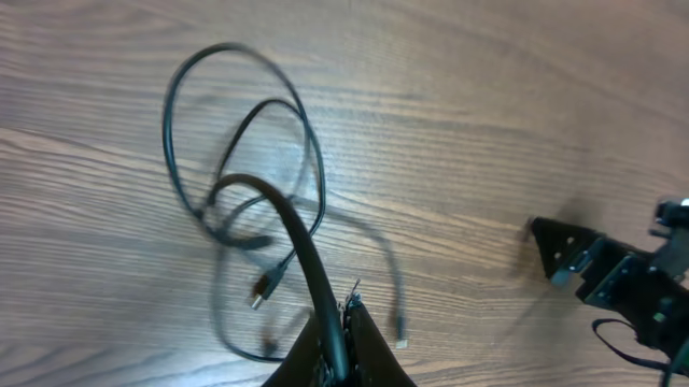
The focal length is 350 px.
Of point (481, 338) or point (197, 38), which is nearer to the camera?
point (197, 38)

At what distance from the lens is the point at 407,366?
37.2 cm

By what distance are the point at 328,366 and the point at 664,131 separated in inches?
26.39

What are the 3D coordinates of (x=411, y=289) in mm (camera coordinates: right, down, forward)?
(71, 103, 375)

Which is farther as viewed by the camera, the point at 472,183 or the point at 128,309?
the point at 472,183

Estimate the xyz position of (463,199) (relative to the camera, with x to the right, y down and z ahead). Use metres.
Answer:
(0.134, 0.006, 0.398)

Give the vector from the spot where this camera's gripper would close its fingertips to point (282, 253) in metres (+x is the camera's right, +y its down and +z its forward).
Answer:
(-0.059, 0.022, 0.237)

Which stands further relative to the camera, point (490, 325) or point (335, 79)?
point (490, 325)

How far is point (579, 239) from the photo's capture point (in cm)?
34.9

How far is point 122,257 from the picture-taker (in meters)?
0.290

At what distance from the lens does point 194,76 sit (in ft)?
1.018

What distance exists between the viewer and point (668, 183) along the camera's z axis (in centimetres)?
51.6

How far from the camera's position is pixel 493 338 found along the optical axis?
40.9 cm

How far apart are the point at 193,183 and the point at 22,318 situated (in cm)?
16.2

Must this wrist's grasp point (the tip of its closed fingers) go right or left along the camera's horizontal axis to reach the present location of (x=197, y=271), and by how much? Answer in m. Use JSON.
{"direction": "left", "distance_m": 0.130}

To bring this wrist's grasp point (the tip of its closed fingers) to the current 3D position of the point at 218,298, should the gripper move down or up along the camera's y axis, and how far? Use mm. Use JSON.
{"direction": "down", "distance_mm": 60}

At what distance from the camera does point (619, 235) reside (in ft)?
1.576

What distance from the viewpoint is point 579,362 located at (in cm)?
45.2

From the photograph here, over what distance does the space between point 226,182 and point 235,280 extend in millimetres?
89

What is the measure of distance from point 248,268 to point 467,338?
26.0 centimetres

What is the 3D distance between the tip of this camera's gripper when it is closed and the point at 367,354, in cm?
3.2

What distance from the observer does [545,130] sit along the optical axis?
0.441 metres

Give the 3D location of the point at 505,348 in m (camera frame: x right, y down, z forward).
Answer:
(0.190, 0.185, 0.414)

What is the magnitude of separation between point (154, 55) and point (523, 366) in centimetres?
52.0

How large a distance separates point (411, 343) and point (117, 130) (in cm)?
34.8
